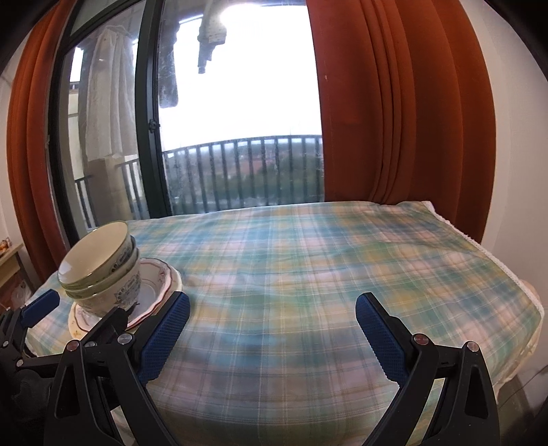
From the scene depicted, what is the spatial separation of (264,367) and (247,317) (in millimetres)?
82

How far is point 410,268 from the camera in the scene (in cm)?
32.7

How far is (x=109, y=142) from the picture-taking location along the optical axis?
929 mm

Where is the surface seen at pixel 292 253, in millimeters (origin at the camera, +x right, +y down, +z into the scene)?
(41, 37, 417)

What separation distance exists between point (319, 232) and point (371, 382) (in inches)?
14.49

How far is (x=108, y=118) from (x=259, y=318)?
1445 mm

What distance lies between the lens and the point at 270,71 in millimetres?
606

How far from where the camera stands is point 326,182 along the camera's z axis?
67.1cm

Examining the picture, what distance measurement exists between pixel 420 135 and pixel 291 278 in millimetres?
624

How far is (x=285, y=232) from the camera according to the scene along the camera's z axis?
0.511m

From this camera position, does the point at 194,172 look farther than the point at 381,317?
Yes

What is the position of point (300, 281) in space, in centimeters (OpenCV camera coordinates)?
(4.6, 7.4, 33.6)

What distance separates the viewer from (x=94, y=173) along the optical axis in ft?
4.894

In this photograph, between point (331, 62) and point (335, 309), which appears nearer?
point (335, 309)

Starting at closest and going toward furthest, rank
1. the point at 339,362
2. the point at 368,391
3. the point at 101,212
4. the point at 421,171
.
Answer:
the point at 368,391 < the point at 339,362 < the point at 421,171 < the point at 101,212

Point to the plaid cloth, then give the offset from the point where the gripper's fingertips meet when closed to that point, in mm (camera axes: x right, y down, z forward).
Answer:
(325, 274), offset (90, 30, 215)

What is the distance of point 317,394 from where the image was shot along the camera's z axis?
0.162 metres

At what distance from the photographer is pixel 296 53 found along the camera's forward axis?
560mm
